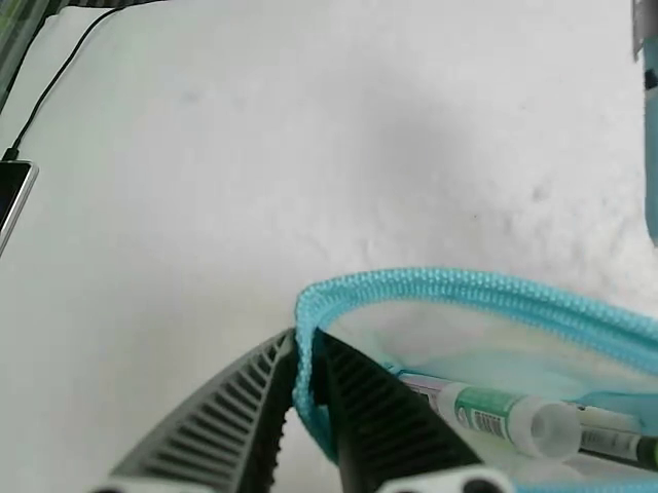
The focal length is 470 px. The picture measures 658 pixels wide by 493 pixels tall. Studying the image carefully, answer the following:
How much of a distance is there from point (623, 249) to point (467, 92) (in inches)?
5.02

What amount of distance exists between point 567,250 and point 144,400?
0.877 feet

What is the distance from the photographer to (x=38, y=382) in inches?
11.98

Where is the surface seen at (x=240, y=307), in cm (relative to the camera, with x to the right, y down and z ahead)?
(-5.0, 4.1, 29.1)

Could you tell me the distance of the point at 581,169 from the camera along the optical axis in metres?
0.273

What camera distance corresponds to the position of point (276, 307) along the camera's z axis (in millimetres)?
287

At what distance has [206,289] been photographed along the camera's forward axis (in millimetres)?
297

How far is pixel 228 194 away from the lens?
0.305 meters

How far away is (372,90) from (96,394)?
0.262 metres

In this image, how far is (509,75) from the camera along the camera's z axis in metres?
0.289

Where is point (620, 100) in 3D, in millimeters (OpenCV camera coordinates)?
(177, -84, 277)

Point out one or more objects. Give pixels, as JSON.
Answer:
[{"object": "white marker", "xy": [494, 411]}]

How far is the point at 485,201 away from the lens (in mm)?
278

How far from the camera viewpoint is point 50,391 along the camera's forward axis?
302 millimetres

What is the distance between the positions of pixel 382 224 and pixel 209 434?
8.30 inches
